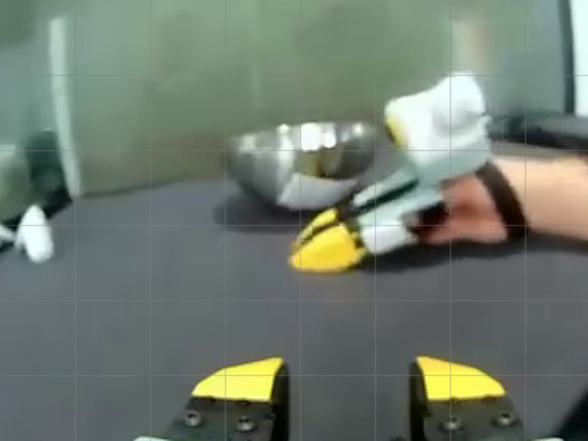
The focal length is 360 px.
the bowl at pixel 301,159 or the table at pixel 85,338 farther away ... the bowl
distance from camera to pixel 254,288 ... 28.6 cm
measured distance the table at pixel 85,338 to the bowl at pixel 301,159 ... 25.8 cm
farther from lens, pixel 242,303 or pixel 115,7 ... pixel 115,7
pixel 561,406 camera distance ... 12.2 cm
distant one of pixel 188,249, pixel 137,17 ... pixel 137,17
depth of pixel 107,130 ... 66.0 cm
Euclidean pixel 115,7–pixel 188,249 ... 55.7 cm
